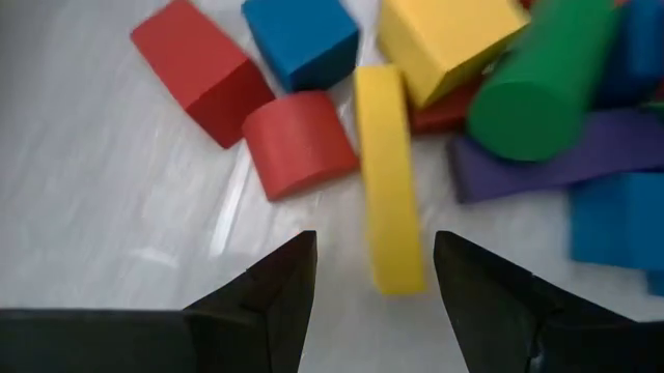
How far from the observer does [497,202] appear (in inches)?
5.27

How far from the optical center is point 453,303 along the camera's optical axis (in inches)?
3.50

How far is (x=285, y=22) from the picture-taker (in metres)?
0.111

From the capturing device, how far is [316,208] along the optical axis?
133 mm

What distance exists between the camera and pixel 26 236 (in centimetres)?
13.1

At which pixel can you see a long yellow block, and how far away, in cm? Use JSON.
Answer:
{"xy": [389, 187], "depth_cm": 10.9}

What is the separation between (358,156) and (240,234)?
5.6cm

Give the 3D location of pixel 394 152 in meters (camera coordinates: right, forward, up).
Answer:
(0.019, 0.109, 0.012)

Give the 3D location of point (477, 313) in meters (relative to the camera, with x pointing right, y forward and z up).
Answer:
(0.032, 0.076, -0.028)

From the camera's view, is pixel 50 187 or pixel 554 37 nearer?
pixel 554 37

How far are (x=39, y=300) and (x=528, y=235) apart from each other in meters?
0.192

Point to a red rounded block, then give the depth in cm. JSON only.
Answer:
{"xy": [301, 144], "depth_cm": 11.4}

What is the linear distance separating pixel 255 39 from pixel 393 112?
0.186ft

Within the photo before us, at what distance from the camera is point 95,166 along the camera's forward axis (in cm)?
13.5

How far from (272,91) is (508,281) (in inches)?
4.01

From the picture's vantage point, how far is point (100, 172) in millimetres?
135

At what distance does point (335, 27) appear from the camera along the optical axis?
11.1cm

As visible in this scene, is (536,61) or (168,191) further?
(168,191)

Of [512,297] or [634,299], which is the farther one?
[634,299]
